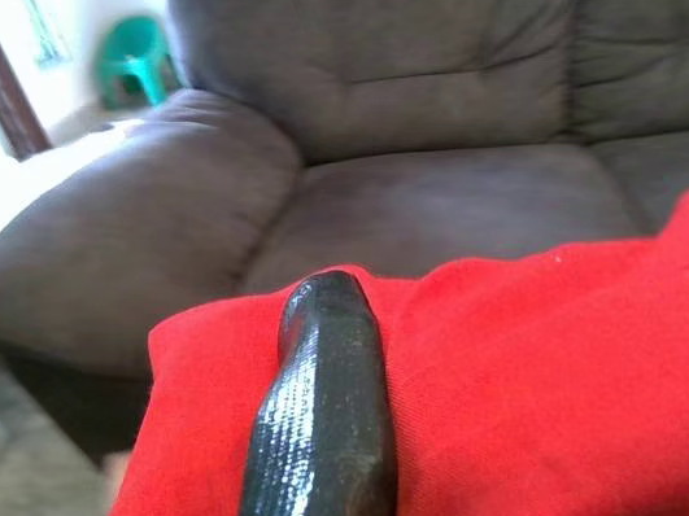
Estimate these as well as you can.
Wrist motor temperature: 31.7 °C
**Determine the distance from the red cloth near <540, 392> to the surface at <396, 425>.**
About 0.7 inches.

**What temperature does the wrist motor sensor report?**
The wrist motor sensor reports 31.7 °C.

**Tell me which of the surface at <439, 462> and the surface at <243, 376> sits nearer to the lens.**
The surface at <439, 462>.

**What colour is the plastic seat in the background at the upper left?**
Green

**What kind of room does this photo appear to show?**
A living room

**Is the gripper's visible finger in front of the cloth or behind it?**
The visible finger is in front of the cloth.

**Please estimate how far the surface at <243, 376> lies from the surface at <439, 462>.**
About 1.5 inches.

